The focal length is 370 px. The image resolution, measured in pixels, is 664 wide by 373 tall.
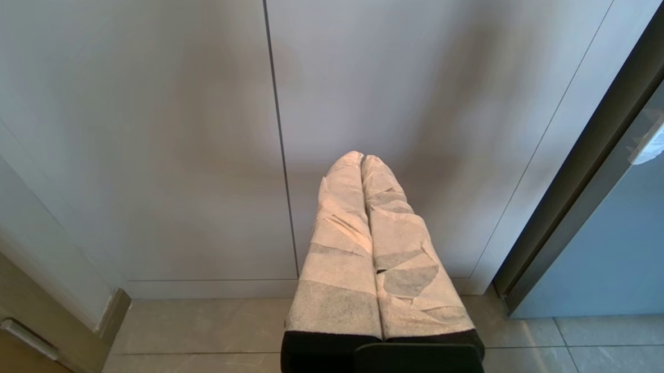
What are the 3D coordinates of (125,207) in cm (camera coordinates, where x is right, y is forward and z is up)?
(-41.9, 73.4, -4.2)

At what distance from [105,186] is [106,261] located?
10.99 inches

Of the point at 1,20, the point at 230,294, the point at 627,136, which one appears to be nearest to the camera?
the point at 1,20

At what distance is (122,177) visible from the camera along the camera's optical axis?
676 mm

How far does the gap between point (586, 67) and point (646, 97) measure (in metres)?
0.111

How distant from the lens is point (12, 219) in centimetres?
63.9

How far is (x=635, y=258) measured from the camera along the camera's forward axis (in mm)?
802

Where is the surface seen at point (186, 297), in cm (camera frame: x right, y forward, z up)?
(-41.1, 102.1, -31.1)

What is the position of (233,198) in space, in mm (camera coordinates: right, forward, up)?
(-202, 739, -25)

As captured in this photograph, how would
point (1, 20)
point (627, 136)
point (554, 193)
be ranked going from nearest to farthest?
point (1, 20) < point (627, 136) < point (554, 193)

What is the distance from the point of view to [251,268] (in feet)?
3.066

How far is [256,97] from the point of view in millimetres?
572

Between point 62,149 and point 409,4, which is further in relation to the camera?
point 62,149

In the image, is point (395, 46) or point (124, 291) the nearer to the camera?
point (395, 46)

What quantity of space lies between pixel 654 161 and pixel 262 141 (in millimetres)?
639

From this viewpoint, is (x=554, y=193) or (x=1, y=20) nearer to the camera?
(x=1, y=20)

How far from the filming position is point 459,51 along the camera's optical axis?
0.536 m

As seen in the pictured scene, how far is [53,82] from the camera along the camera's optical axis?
1.738 feet

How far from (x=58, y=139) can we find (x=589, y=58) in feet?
2.778

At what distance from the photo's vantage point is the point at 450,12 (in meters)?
0.495

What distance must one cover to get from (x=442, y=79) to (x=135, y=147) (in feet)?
1.715

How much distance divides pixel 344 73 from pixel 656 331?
110.7 centimetres

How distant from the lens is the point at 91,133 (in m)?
0.599
